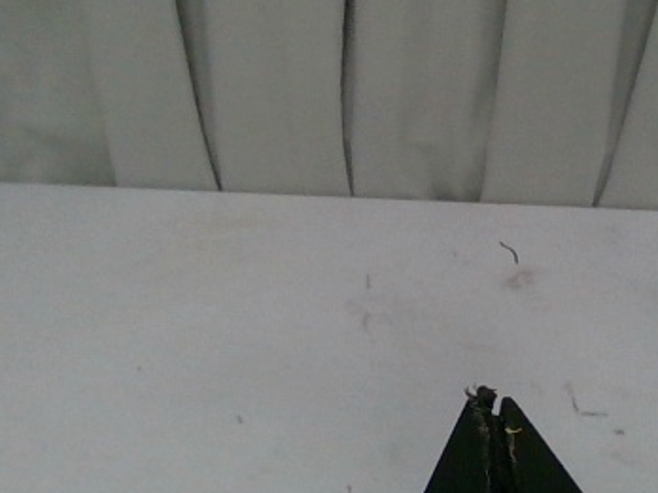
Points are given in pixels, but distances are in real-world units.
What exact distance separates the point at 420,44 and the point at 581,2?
0.423 ft

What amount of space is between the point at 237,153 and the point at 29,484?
34.0 centimetres

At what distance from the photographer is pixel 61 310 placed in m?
0.572

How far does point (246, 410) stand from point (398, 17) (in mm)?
320

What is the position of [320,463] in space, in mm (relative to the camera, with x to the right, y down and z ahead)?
(-4, 123, 431)

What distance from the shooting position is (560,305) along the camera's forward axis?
555mm

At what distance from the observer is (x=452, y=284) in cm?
58.3

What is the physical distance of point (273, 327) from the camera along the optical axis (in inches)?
21.42

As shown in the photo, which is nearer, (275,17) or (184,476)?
(184,476)

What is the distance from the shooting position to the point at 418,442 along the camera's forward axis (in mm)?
442

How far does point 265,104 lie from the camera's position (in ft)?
2.121

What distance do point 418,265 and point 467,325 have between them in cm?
8.6

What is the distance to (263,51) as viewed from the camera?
61.4 cm

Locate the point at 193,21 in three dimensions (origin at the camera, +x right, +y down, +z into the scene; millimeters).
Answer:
(-106, -180, 614)

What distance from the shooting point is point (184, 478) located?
427 millimetres

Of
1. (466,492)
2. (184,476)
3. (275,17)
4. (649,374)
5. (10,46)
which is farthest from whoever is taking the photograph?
(10,46)

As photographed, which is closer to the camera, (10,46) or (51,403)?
(51,403)

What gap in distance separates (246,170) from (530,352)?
12.40 inches

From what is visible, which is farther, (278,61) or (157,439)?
(278,61)

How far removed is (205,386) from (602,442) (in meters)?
0.249

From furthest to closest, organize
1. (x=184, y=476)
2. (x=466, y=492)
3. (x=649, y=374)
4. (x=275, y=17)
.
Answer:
(x=275, y=17)
(x=649, y=374)
(x=184, y=476)
(x=466, y=492)

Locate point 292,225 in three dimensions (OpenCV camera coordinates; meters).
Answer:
(-0.030, -0.018, 0.665)

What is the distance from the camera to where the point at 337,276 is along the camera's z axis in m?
0.595
